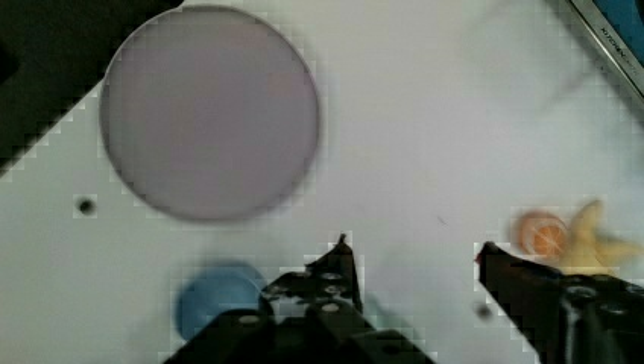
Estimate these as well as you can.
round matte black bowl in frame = false
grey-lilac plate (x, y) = x=208, y=114
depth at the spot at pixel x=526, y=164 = 0.544 meters
